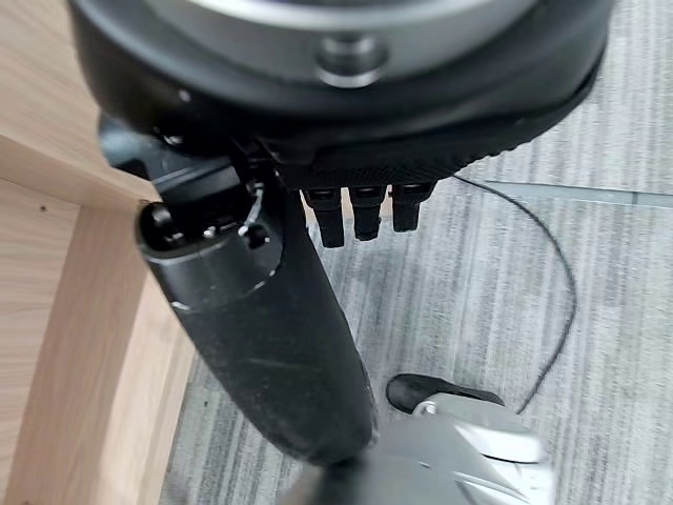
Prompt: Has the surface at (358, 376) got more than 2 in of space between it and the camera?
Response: Yes.

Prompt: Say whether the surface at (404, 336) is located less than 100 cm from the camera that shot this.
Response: Yes.

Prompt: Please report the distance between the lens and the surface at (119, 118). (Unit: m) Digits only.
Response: 0.061

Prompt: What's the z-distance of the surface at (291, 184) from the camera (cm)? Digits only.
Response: 7.6

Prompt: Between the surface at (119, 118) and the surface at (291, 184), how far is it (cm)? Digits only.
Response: 3.6

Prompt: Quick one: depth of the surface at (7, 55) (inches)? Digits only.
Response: 8.5

